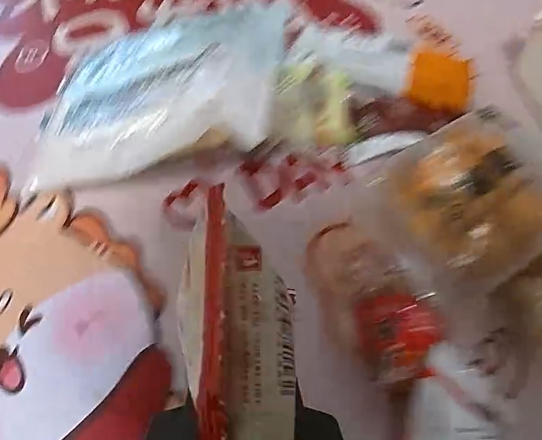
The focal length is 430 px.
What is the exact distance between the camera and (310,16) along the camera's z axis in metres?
0.336

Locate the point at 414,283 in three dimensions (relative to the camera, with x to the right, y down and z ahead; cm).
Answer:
(6.5, 2.7, 18.6)

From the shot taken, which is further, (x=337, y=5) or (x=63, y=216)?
(x=337, y=5)

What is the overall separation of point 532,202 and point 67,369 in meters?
0.242

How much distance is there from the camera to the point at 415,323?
0.174 metres

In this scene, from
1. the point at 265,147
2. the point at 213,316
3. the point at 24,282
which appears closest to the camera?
the point at 213,316

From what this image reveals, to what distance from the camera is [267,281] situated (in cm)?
9.3

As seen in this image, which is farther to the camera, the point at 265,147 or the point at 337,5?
the point at 337,5

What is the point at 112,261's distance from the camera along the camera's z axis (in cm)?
21.0

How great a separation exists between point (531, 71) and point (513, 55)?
67 millimetres

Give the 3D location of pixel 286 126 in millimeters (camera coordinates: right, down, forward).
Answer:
(9, -55, 249)

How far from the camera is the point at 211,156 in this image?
250mm

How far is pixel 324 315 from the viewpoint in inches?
8.31

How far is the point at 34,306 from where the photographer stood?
0.631 feet

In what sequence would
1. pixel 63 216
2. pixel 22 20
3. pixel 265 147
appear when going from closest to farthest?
pixel 63 216
pixel 265 147
pixel 22 20

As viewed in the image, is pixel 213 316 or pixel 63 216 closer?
pixel 213 316

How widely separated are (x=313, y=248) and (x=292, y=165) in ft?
0.180

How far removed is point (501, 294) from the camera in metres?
0.224

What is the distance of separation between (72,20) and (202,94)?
212 mm

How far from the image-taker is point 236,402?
0.080 meters

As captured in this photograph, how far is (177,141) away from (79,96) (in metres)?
0.085

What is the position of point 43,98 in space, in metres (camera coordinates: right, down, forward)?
(-0.154, -0.088, 0.260)

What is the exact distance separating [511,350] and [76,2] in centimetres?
42.6
